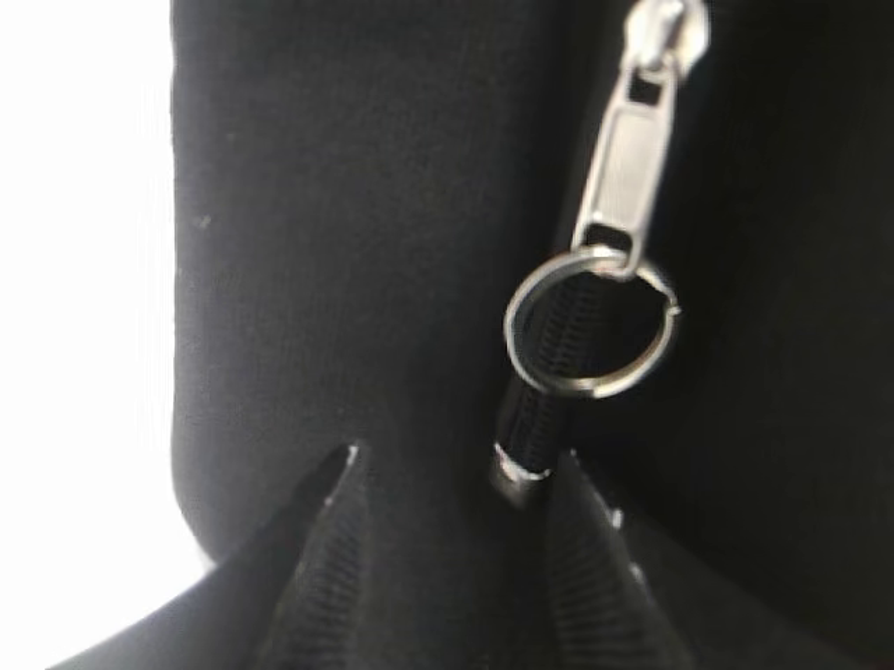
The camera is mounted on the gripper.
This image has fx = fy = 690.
Gripper needs to go left or right to reach the zipper near (594, 302)? Reply in plain English.
Answer:
The lateral correction needed for the zipper near (594, 302) is to the right.
For the gripper to line up with the zipper near (594, 302), what vertical move in the end effector's frame is needed? Reply in plain English.
Answer:
In the wrist camera image, the vertical offset of the zipper near (594, 302) from the gripper's pointing line is 41mm up.
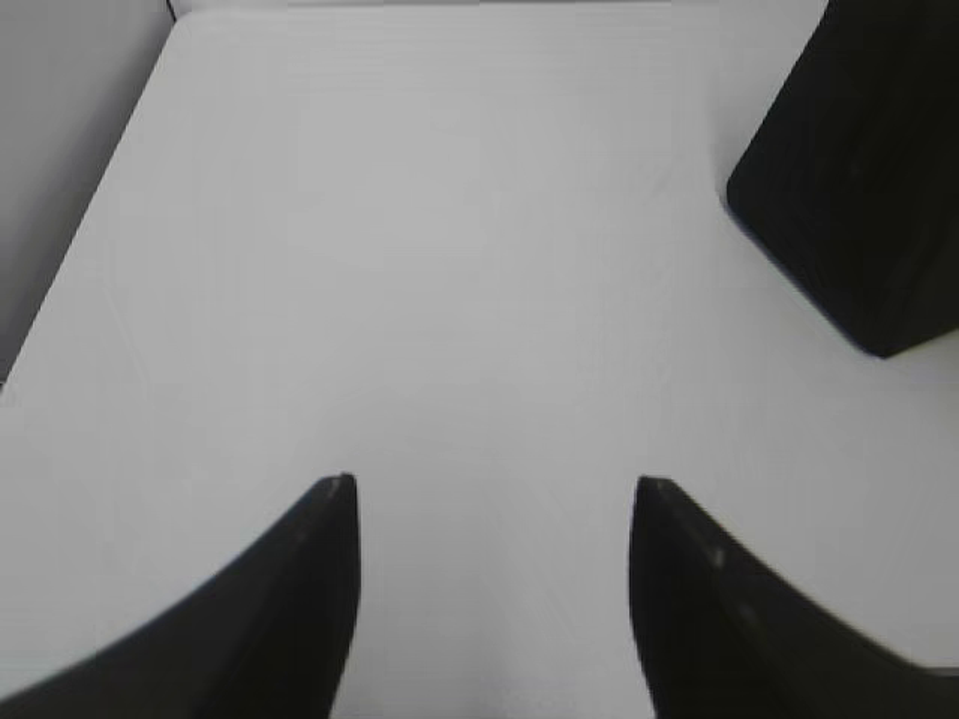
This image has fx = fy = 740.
Gripper needs to go left or right to reach the bag near (862, 164)? Reply in plain English.
Answer:
The lateral correction needed for the bag near (862, 164) is to the right.
For the gripper to line up with the bag near (862, 164), what vertical move in the end effector's frame is needed? Reply in plain English.
Answer:
In the wrist camera image, the vertical offset of the bag near (862, 164) from the gripper's pointing line is 18mm up.
